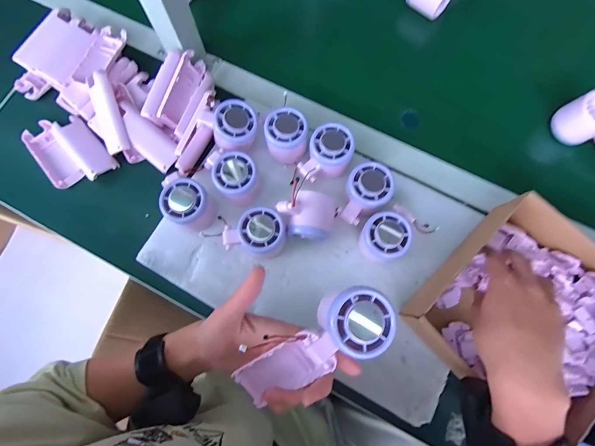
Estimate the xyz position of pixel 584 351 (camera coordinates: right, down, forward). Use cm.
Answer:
(32.5, 14.5, 39.2)

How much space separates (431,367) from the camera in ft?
1.366

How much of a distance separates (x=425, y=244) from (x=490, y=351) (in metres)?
0.174

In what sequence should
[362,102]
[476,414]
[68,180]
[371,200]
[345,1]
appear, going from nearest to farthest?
[476,414] → [371,200] → [68,180] → [345,1] → [362,102]

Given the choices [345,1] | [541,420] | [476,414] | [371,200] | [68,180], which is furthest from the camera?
[345,1]

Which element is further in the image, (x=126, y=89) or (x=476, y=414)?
(x=126, y=89)

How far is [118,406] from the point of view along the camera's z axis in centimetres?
38.0

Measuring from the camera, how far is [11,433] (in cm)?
25.6

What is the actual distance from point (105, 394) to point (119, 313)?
17.5cm

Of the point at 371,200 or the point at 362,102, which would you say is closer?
the point at 371,200

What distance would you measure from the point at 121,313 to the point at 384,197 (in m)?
0.428

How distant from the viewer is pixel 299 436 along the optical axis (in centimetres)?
46.7

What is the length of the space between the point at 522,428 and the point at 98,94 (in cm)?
58.4

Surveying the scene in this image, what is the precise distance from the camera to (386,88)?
876 millimetres

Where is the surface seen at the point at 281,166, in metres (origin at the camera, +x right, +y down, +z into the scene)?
(-0.023, -0.079, 0.486)

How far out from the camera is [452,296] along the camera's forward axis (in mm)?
427

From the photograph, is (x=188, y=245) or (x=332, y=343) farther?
(x=188, y=245)

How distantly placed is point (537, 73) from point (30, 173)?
3.127 feet

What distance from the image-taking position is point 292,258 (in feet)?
1.470

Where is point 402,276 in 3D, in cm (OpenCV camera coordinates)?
(13.5, 6.9, 44.7)

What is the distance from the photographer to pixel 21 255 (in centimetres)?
82.1

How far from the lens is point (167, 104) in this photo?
47.8cm

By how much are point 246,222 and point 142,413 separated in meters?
0.230
